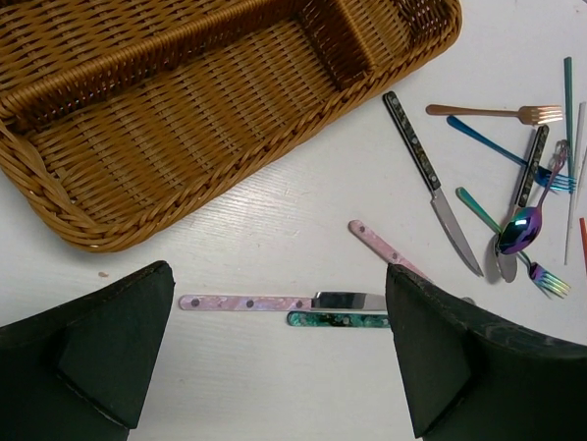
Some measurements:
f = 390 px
In this photo, of the pink-handled knife seen at 249,303 and the spot at pixel 420,263, the more distant one is the spot at pixel 420,263.
The depth of the green-handled utensil seen at 338,320 is 359 millimetres.
The range from the camera to the spot at pixel 353,202 is 381 millimetres.
The z-distance from the camera to the spot at pixel 167,386 is 300 millimetres.
The distance between the lens and the spot at pixel 253,28 is 328 millimetres.
Going straight from the green-handled utensil seen at 338,320 to the pink-handled knife seen at 249,303 covers 88 millimetres.
